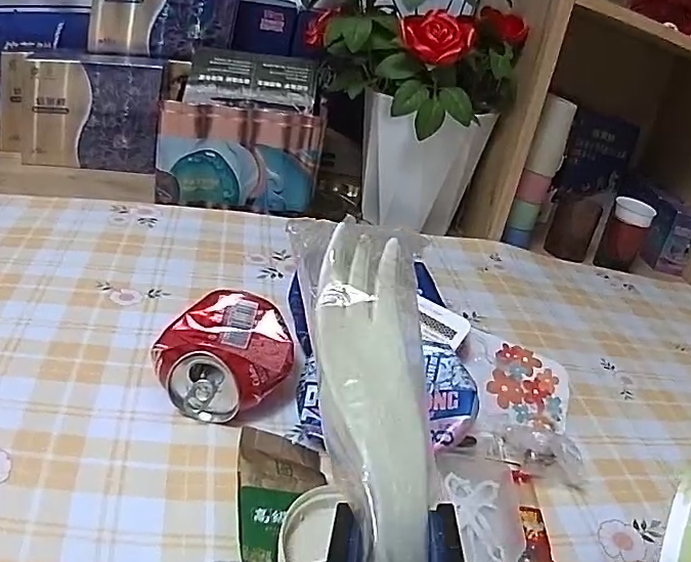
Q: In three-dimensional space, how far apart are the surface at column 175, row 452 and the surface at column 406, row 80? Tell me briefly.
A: Roughly 48.3 cm in a straight line.
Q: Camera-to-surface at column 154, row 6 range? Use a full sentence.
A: The camera is 81.0 cm from the surface at column 154, row 6.
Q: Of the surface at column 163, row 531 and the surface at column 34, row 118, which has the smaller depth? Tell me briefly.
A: the surface at column 163, row 531
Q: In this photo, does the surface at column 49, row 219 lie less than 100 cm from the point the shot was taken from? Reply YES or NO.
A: YES
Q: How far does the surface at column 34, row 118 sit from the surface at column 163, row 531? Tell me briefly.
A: About 72.9 cm apart.
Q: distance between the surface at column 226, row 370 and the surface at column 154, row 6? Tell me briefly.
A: Roughly 64.8 cm.
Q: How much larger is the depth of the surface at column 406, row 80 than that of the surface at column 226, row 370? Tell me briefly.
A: Roughly 29.4 cm.
